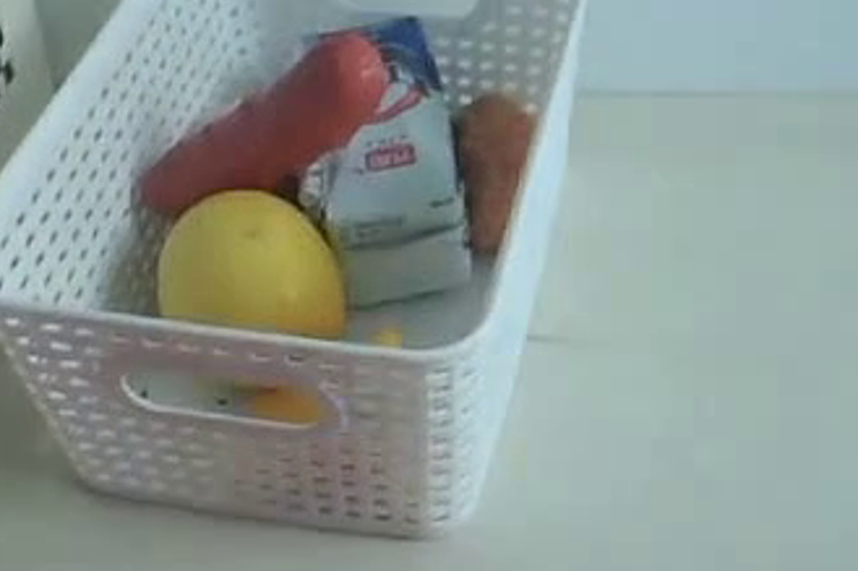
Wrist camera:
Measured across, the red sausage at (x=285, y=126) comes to 2.7 centimeters.
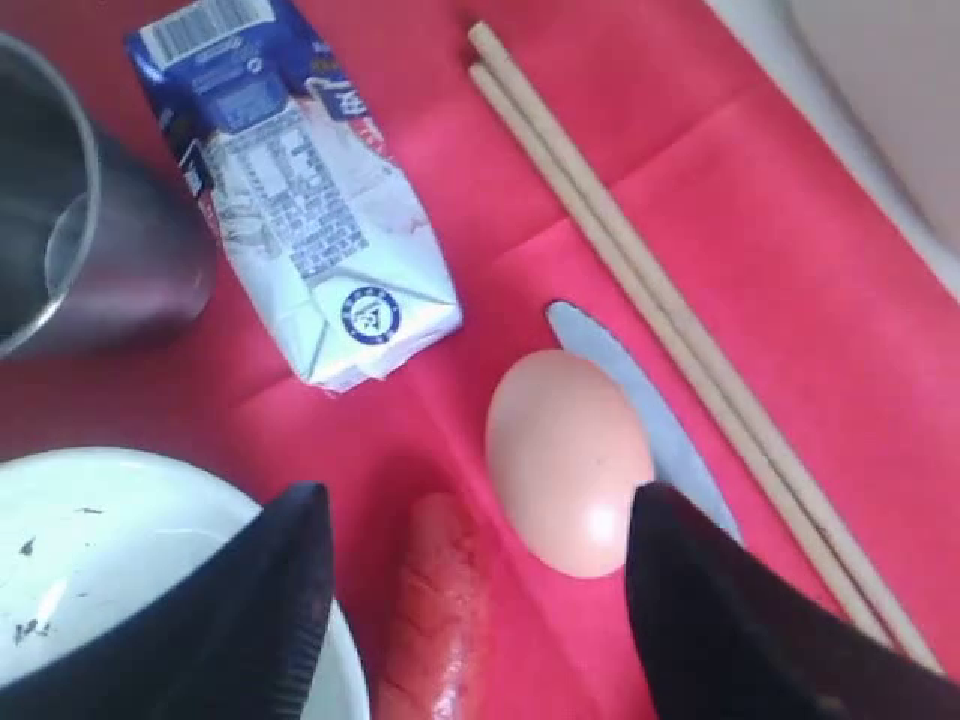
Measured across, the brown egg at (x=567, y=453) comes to 4.0 centimeters.
